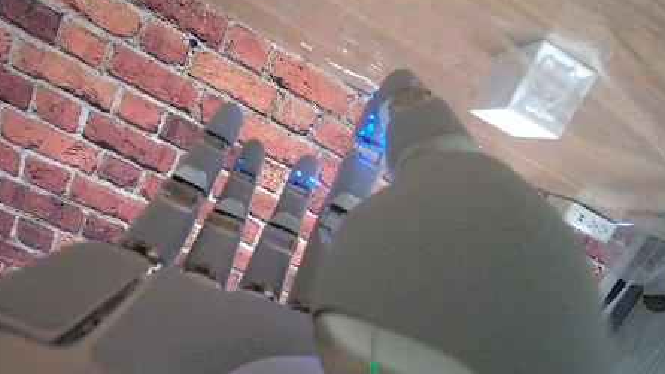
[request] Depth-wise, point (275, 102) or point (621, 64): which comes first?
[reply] Between point (275, 102) and point (621, 64), the one that comes first in depth is point (621, 64).
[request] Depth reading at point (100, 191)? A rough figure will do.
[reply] Measured from the camera, point (100, 191) is 66cm away.
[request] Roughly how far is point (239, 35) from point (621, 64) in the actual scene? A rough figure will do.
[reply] The 3D distance between point (239, 35) and point (621, 64) comes to 59cm.
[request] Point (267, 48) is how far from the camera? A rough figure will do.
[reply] The range from the camera to point (267, 48) is 69cm.
